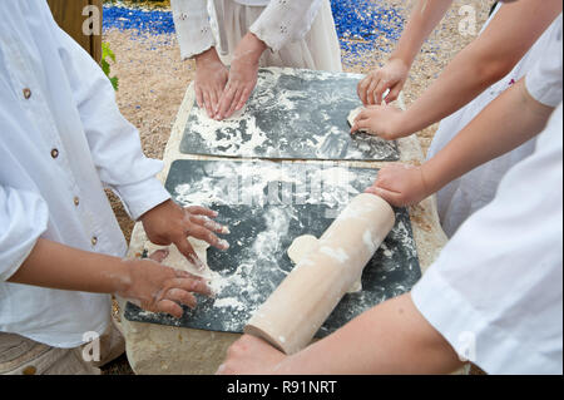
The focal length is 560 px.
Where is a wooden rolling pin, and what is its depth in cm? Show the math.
Position in the image: (323, 275)
Opposite edges: (268, 341), (384, 201)
Apparent span = sqrt((384 - 268)^2 + (341 - 201)^2) = 182 px
Physical span ≈ 21.6 cm
Distance = focal length * physical span / apparent span = 560 * 21.6 / 182 = 66.5 cm
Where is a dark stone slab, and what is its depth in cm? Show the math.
Position in the image: (276, 236)
Opposite edges: (128, 304), (414, 246)
Apparent span = sqrt((414 - 128)^2 + (304 - 246)^2) = 292 px
Physical span ≈ 39.7 cm
Distance = focal length * physical span / apparent span = 560 * 39.7 / 292 = 76.1 cm
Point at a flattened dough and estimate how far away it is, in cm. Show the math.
Position in the image: (306, 248)
Opposite edges: (293, 241), (361, 290)
Apparent span = sqrt((361 - 293)^2 + (290 - 241)^2) = 84 px
Physical span ≈ 11.0 cm
Distance = focal length * physical span / apparent span = 560 * 11.0 / 84 = 73.3 cm
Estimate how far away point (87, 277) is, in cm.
63.9
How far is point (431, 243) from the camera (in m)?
0.773
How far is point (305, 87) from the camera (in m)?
1.031
